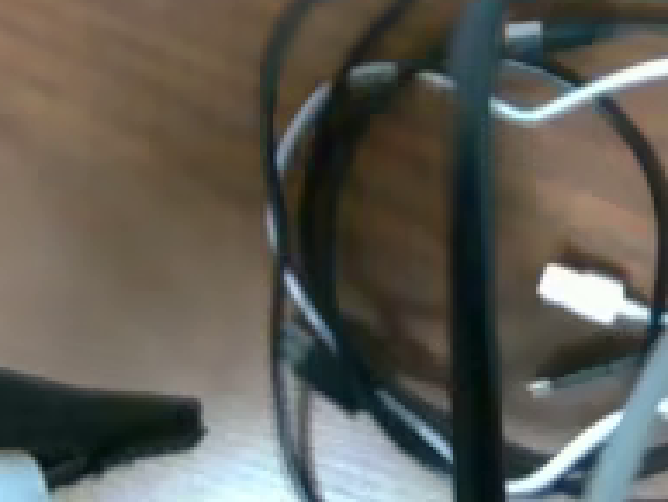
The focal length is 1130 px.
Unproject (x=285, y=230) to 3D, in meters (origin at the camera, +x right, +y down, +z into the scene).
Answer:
(-0.016, -0.007, 0.399)

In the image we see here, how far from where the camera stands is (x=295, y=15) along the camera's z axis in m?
0.402

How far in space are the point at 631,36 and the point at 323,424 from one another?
17.1 centimetres

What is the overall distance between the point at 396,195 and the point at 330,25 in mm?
64

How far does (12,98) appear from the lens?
0.424 meters

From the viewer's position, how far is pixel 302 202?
0.399 m

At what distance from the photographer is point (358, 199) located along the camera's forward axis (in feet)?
1.295

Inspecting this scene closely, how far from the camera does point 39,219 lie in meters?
0.420

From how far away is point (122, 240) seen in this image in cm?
41.3

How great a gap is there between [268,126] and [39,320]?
0.109 meters

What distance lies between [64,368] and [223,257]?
0.233 ft

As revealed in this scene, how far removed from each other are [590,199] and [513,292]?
1.62 inches

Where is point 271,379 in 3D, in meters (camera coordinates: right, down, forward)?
(-0.021, 0.045, 0.400)

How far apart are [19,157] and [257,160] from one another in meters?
0.088

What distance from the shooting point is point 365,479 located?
1.283ft

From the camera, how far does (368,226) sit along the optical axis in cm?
39.4

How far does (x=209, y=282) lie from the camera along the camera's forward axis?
1.331 ft

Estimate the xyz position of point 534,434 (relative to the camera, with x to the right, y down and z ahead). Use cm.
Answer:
(7.0, 6.3, 37.9)
